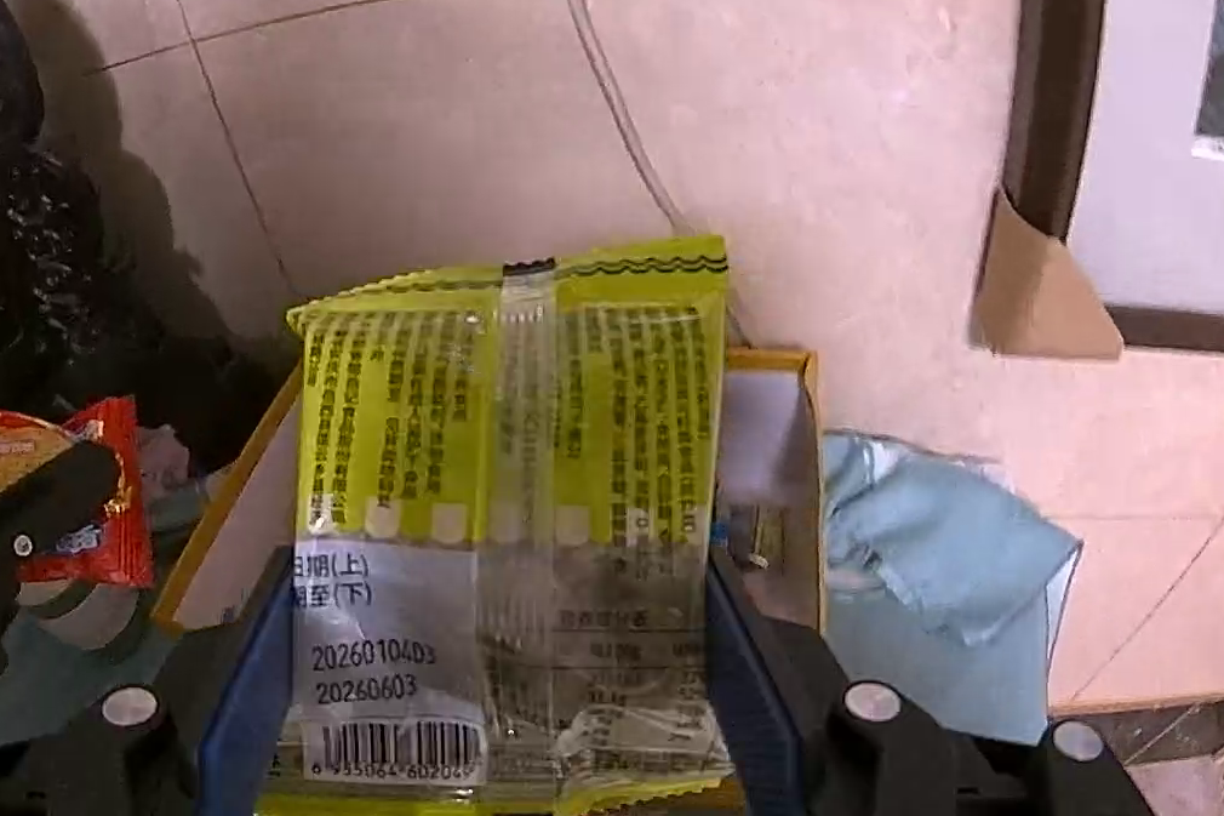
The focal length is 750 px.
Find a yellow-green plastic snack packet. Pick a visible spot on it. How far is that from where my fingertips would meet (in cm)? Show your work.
Where the fingertips would meet: pixel (510, 576), depth ≈ 12.9 cm
Yellow-green plastic snack packet: pixel (509, 433), depth ≈ 10.7 cm
Ahead = object depth − fingertip depth = 10.7 − 12.9 = -2.2 cm
Right of the fingertips ≈ 0.0 cm
Down from the fingertips ≈ -2.7 cm
Total distance = √(ahead² + right² + down²) = √((-2.2)² + 0.0² + (-2.7)²) = 3.5 cm
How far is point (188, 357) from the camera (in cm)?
52.6
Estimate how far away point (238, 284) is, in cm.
56.5
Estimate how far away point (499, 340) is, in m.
0.11
